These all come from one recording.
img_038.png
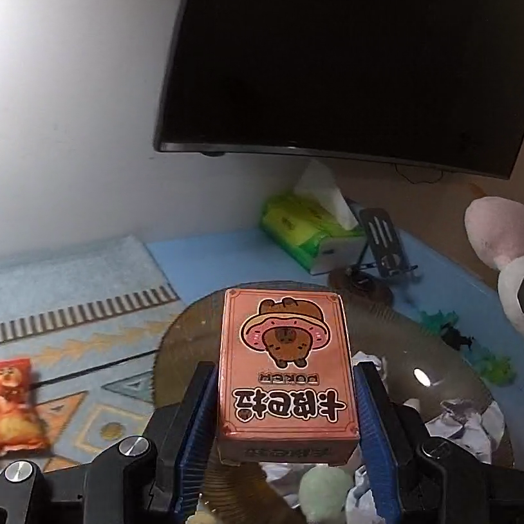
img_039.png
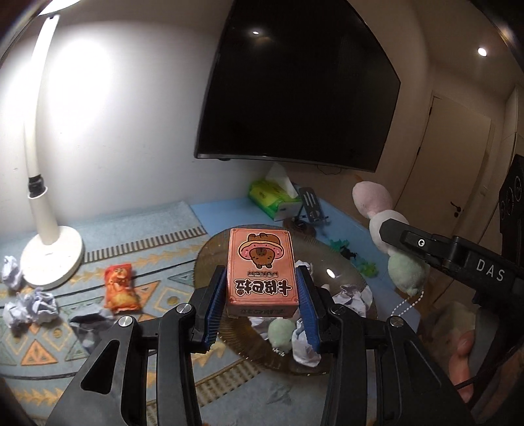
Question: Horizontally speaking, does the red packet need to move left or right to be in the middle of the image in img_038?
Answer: right

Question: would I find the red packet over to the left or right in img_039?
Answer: left

